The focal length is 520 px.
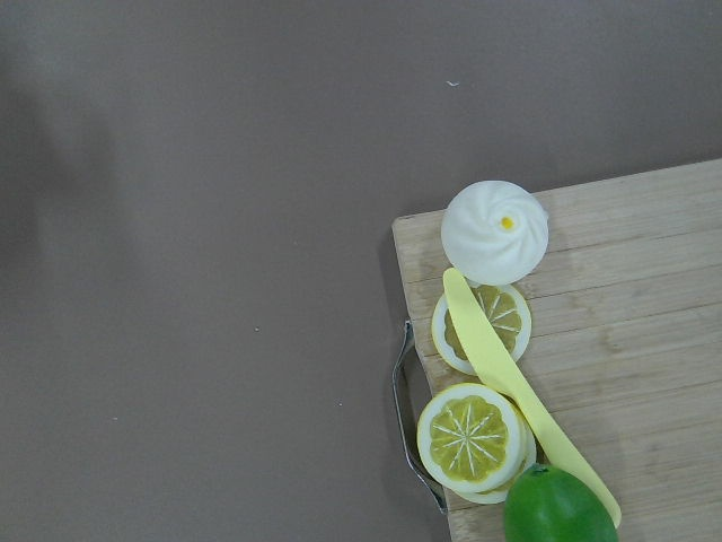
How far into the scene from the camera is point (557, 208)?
1.044 feet

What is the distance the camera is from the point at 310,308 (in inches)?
12.73

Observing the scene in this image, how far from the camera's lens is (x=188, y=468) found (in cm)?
31.4

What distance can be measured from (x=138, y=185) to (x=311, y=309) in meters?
0.135

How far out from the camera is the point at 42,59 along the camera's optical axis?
1.107ft

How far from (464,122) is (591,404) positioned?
0.621 feet

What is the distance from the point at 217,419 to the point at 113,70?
9.10 inches

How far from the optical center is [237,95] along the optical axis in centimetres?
33.6

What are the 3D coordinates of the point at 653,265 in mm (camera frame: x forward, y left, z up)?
(315, -176, 5)

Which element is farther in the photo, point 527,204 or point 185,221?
point 185,221

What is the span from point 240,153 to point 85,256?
11.6 centimetres

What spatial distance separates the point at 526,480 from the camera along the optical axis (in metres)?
0.272

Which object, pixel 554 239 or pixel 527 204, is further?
pixel 554 239

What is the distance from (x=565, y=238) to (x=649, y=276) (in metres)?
0.055

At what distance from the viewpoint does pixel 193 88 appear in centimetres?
33.6

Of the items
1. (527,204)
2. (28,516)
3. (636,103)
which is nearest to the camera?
(527,204)

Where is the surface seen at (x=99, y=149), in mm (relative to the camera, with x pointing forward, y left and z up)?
(332, 166, 79)

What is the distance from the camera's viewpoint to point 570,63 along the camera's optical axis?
1.116 ft

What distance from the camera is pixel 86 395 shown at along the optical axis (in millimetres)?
317

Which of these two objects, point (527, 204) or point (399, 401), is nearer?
point (527, 204)

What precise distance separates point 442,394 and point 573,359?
0.278 ft

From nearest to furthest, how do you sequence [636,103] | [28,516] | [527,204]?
[527,204]
[28,516]
[636,103]

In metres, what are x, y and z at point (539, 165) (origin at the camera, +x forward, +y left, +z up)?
(0.334, -0.113, 0.069)
